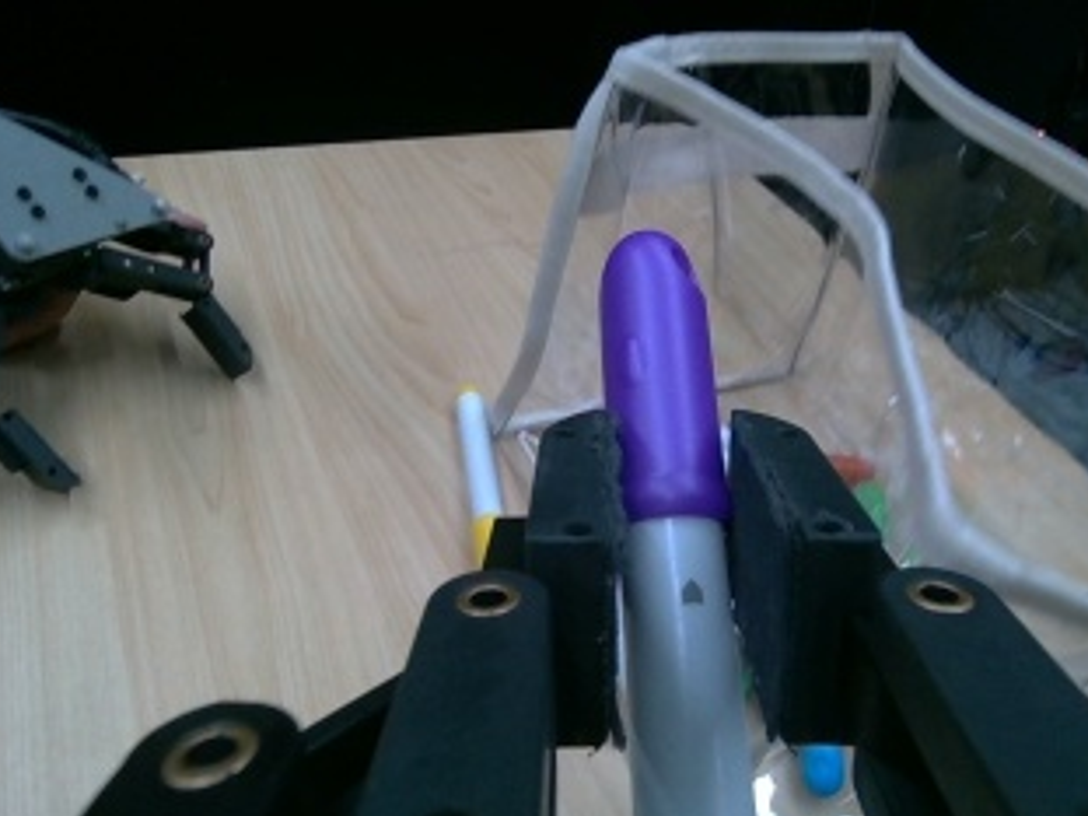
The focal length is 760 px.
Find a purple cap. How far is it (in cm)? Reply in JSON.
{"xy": [662, 369], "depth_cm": 12.0}
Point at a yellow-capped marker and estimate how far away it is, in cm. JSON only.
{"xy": [470, 460], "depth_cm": 36.8}
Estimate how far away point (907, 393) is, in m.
0.16
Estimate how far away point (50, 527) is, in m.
0.32
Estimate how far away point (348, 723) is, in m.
0.07
